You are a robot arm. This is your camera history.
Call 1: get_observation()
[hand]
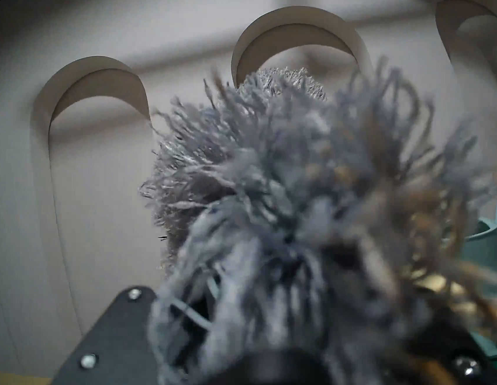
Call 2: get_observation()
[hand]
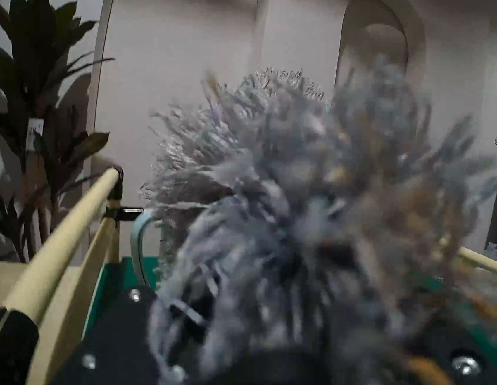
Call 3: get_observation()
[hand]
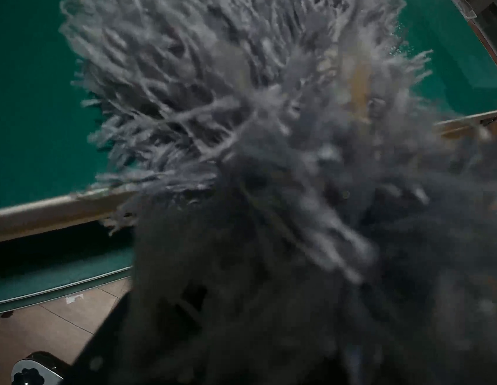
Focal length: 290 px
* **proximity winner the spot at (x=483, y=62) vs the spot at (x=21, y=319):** the spot at (x=483, y=62)
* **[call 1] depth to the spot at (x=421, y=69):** 1.4 m
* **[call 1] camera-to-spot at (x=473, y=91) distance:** 1.6 m
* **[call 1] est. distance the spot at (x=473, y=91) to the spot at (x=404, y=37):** 0.6 m
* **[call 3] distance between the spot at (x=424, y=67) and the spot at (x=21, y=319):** 0.9 m
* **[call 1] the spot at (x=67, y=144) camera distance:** 1.8 m
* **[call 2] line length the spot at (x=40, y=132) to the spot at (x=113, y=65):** 0.5 m
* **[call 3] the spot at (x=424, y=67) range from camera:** 0.2 m
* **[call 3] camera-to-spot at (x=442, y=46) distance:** 0.2 m
